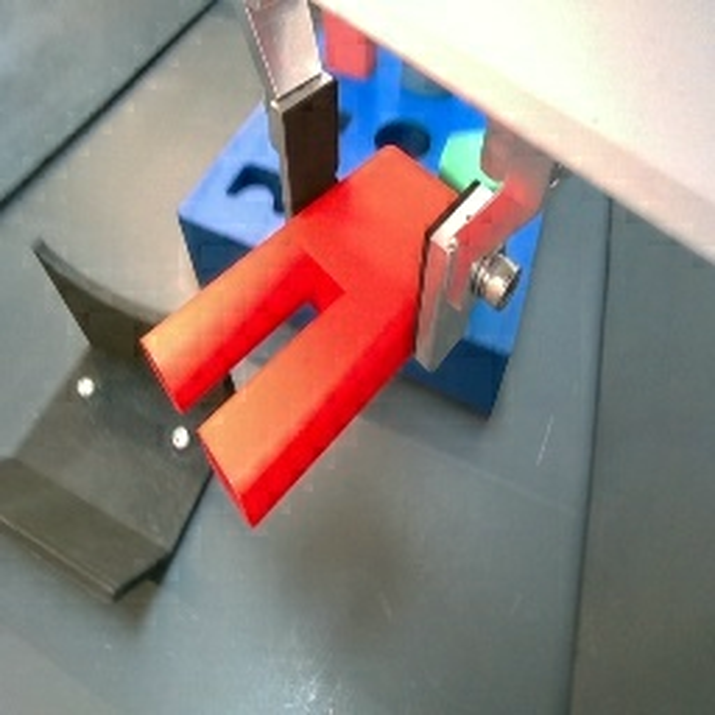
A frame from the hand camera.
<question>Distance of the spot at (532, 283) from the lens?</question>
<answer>Around 32.4 cm.</answer>
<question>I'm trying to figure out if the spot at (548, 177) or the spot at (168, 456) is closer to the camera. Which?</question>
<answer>The spot at (548, 177) is closer.</answer>
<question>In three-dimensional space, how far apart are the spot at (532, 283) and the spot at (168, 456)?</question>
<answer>Around 26.7 cm, point to point.</answer>
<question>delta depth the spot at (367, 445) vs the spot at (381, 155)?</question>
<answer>It's 11.8 cm farther away.</answer>
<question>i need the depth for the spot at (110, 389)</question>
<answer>Looks like 28.4 cm.</answer>
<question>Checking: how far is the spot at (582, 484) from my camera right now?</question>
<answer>25.2 cm or so.</answer>
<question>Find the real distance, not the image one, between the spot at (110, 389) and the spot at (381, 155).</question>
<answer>roughly 22.6 cm</answer>
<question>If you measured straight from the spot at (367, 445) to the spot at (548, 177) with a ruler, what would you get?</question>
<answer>It's about 19.5 cm.</answer>
